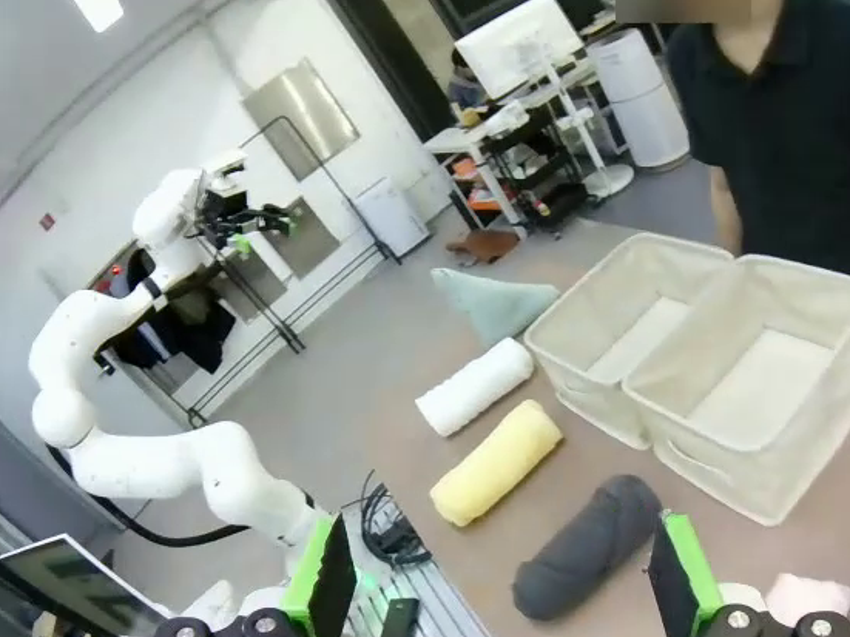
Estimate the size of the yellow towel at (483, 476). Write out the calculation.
Real size ≈ 21.3 cm
Opposite edges: (443, 517), (546, 415)
Size in pixels = √((546 - 443)² + (517 - 415)²) = 145 px
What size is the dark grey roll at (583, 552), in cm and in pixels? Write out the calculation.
Real size ≈ 21.0 cm
Opposite edges: (522, 613), (648, 488)
Size in pixels = √((648 - 522)² + (613 - 488)²) = 177 px
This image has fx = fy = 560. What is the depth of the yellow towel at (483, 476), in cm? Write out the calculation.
Depth = focal length · real size / size in pixels = 560 · 21.3 / 145 = 82.3 cm
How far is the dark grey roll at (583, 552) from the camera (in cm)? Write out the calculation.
Depth = focal length · real size / size in pixels = 560 · 21.0 / 177 = 66.4 cm
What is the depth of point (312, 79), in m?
3.623
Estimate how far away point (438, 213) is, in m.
4.475
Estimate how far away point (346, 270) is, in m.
4.259
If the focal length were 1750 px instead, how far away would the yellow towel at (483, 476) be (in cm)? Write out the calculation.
Depth = focal length · real size / size in pixels = 1750 · 21.3 / 145 = 257.1 cm
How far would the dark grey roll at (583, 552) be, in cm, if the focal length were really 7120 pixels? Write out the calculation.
Depth = focal length · real size / size in pixels = 7120 · 21.0 / 177 = 844.7 cm
